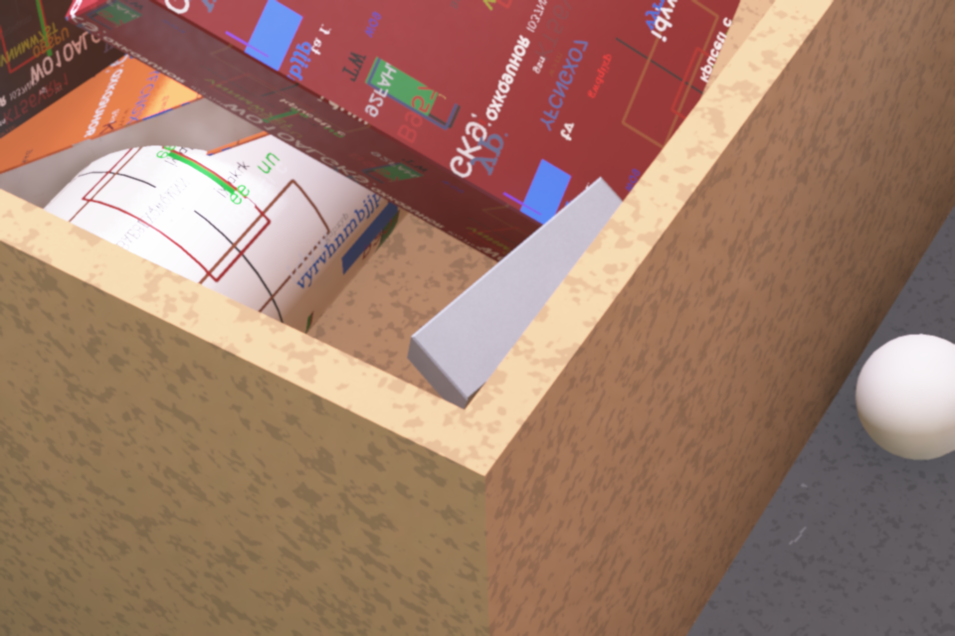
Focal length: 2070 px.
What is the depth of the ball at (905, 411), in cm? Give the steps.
Actual size ≈ 3.8 cm
Endpoints: (905, 336), (905, 457)
Size in pixels = 457 - 336 = 121 px
Distance = focal length · actual size / size in pixels = 2070 · 3.8 / 121 = 65.0 cm
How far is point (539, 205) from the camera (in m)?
0.58
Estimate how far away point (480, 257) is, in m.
0.72
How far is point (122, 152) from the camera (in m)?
0.64
